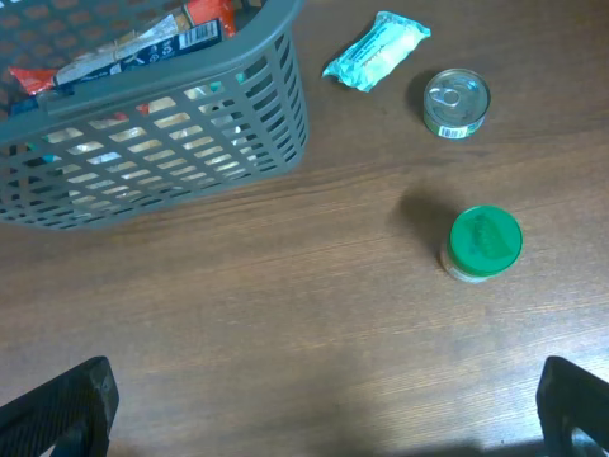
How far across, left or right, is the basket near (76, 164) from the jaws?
Left: 20.4 centimeters
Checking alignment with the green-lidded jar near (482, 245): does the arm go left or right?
Right
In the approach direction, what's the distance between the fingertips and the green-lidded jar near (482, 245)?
27.1 centimeters
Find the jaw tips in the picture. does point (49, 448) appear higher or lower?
Lower
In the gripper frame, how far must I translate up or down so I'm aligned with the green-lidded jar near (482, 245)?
Down: 10.3 centimeters
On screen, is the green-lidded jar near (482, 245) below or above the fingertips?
Above
